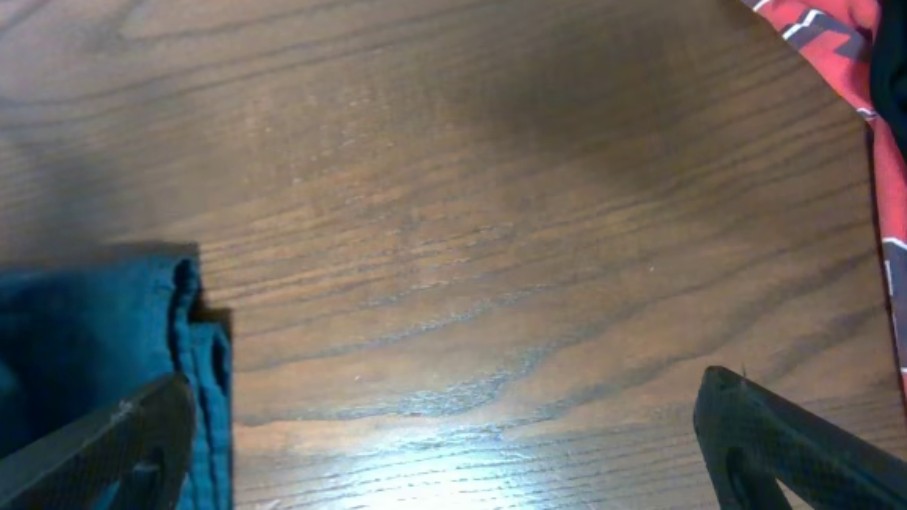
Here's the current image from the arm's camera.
Operator: In which lateral direction, left or right, does the red printed garment at column 799, row 2 sit relative to the gripper?
Robot: Right.
Operator: How far must you still advance to be level with the red printed garment at column 799, row 2?
Robot: 146 millimetres.
